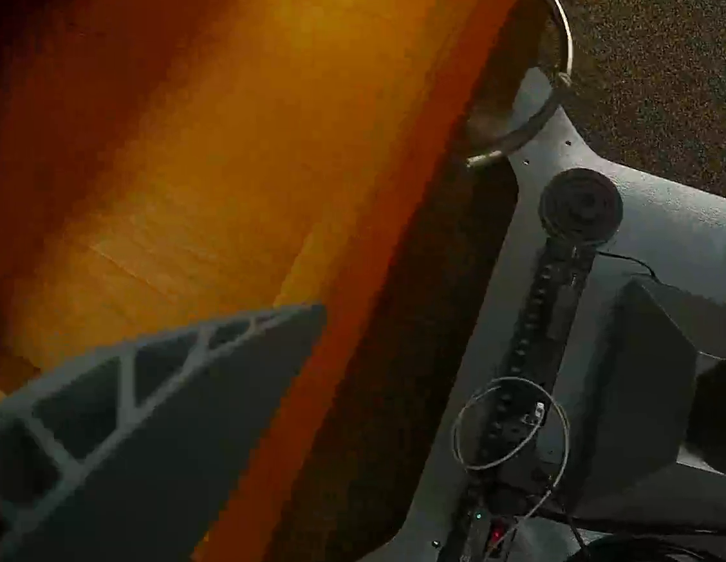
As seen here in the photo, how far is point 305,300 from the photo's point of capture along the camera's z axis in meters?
0.218

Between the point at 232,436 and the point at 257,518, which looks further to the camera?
the point at 257,518

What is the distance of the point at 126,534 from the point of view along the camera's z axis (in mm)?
81

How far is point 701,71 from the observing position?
82.2 centimetres

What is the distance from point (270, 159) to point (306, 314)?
0.727 ft

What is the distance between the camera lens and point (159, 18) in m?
0.355

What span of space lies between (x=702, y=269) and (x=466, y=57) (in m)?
0.560

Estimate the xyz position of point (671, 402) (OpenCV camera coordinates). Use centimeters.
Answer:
(27.5, 12.0, 54.8)

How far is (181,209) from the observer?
0.321 meters

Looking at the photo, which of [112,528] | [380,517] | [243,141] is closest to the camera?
[112,528]

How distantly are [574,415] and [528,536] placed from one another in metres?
0.123

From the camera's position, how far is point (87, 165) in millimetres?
336

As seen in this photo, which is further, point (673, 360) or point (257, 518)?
point (673, 360)

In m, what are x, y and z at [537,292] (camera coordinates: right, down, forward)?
(0.184, 0.019, 0.672)

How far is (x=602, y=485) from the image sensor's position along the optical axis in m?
0.579

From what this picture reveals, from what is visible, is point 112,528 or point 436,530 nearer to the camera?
point 112,528

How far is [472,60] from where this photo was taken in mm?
228

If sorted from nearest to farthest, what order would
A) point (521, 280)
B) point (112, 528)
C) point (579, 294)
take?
point (112, 528)
point (579, 294)
point (521, 280)

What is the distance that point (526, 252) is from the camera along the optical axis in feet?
2.331

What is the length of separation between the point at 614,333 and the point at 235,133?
0.480 m

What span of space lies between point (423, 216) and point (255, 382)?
0.134m

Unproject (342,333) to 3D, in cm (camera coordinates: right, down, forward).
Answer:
(-0.7, 1.7, 21.1)

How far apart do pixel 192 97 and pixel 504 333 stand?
458 millimetres
